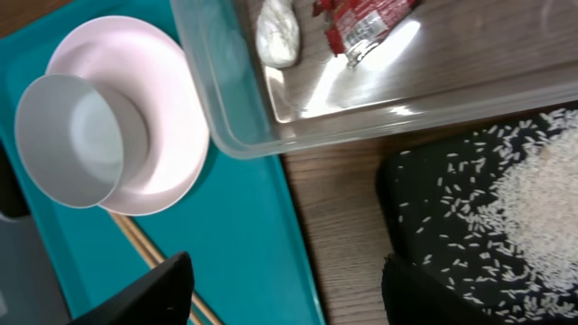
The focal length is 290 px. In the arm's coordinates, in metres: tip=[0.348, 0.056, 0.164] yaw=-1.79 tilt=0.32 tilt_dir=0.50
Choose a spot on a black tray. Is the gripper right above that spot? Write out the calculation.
Black tray: pixel (415, 189)
Spot straight below the gripper: (328, 165)
Gap right in the image ≈ 0.073 m
Gap up in the image ≈ -0.015 m
Image right, in the arm's axes = (cos(yaw), sin(yaw)) = (cos(-1.79), sin(-1.79)) = (-0.217, -0.976)
Image up, in the arm's axes = (-sin(yaw), cos(yaw)) = (0.976, -0.217)
Move = gap right × image right + gap up × image up = 0.073 × (-0.217, -0.976) + (-0.015) × (0.976, -0.217) = (-0.030, -0.068) m
New position = tip + move = (0.348, 0.056) + (-0.030, -0.068) = (0.318, -0.012) m
Distance to move = √((-0.030)² + (-0.068)²) = 0.074 m
Lined up (within 0.02 m)? 0.074 ≥ 0.02, so no
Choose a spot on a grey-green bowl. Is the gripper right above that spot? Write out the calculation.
Grey-green bowl: pixel (69, 140)
Spot straight below the gripper: (328, 165)
Gap right in the image ≈ -0.270 m
Gap up in the image ≈ 0.015 m
Image right, in the arm's axes = (cos(yaw), sin(yaw)) = (cos(-1.79), sin(-1.79)) = (-0.217, -0.976)
Image up, in the arm's axes = (-sin(yaw), cos(yaw)) = (0.976, -0.217)
Move = gap right × image right + gap up × image up = -0.270 × (-0.217, -0.976) + 0.015 × (0.976, -0.217) = (0.073, 0.260) m
New position = tip + move = (0.348, 0.056) + (0.073, 0.260) = (0.421, 0.316) m
Distance to move = √(0.073² + 0.260²) = 0.270 m
Lined up (within 0.02 m)? 0.270 ≥ 0.02, so no
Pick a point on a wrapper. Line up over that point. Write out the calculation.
Wrapper: pixel (362, 22)
Spot straight below the gripper: (328, 165)
Gap right in the image ≈ 0.023 m
Gap up in the image ≈ 0.116 m
Image right, in the arm's axes = (cos(yaw), sin(yaw)) = (cos(-1.79), sin(-1.79)) = (-0.217, -0.976)
Image up, in the arm's axes = (-sin(yaw), cos(yaw)) = (0.976, -0.217)
Move = gap right × image right + gap up × image up = 0.023 × (-0.217, -0.976) + 0.116 × (0.976, -0.217) = (0.108, -0.048) m
New position = tip + move = (0.348, 0.056) + (0.108, -0.048) = (0.456, 0.008) m
Distance to move = √(0.108² + (-0.048)²) = 0.118 m
Lined up before moving (within 0.02 m)? 0.118 ≥ 0.02, so no
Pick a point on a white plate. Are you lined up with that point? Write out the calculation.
White plate: pixel (172, 135)
Spot straight below the gripper: (328, 165)
Gap right in the image ≈ -0.153 m
Gap up in the image ≈ 0.022 m
Image right, in the arm's axes = (cos(yaw), sin(yaw)) = (cos(-1.79), sin(-1.79)) = (-0.217, -0.976)
Image up, in the arm's axes = (-sin(yaw), cos(yaw)) = (0.976, -0.217)
Move = gap right × image right + gap up × image up = -0.153 × (-0.217, -0.976) + 0.022 × (0.976, -0.217) = (0.055, 0.145) m
New position = tip + move = (0.348, 0.056) + (0.055, 0.145) = (0.403, 0.201) m
Distance to move = √(0.055² + 0.145²) = 0.155 m
Lined up (within 0.02 m)? 0.155 ≥ 0.02, so no
